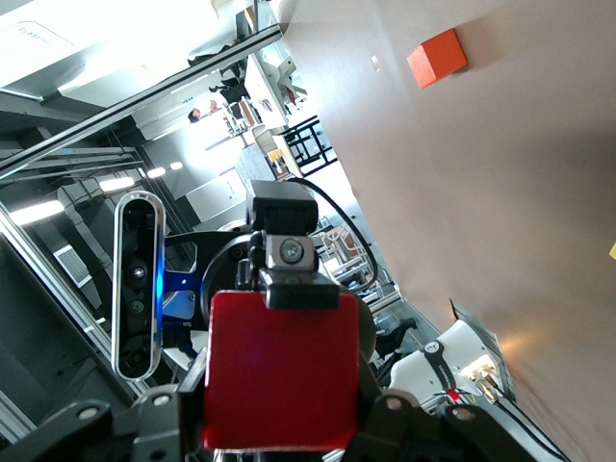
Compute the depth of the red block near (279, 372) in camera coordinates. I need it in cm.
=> 12.5 centimeters.
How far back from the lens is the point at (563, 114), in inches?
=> 14.8 inches.
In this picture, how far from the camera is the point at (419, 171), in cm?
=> 79.2 centimeters.
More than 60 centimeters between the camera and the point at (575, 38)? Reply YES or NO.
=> NO.
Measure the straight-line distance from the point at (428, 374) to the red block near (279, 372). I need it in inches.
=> 36.5 inches.
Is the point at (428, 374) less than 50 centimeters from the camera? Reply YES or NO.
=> NO.
